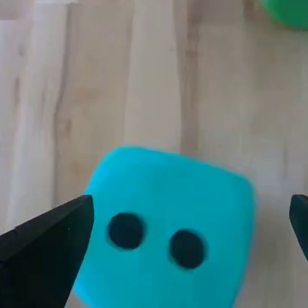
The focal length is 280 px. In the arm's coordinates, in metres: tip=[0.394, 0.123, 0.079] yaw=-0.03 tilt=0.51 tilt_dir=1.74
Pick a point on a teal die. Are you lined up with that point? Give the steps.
Teal die: pixel (170, 231)
Spot straight below the gripper: (194, 204)
Offset right in the image ≈ -0.011 m
Offset up in the image ≈ -0.011 m
Image right, in the arm's axes = (cos(yaw), sin(yaw)) = (cos(-0.03), sin(-0.03)) = (1.000, -0.030)
Image up, in the arm's axes = (-sin(yaw), cos(yaw)) = (0.030, 1.000)
Move = offset right · image right + offset up · image up = -0.011 · (1.000, -0.030) + (-0.011) · (0.030, 1.000) = (-0.011, -0.011) m
Goal = tip + move = (0.394, 0.123) + (-0.011, -0.011) = (0.383, 0.112) m
Length of the move = √((-0.011)² + (-0.011)²) = 0.016 m
Lined up (within 0.02 m)? 0.016 < 0.02, so yes
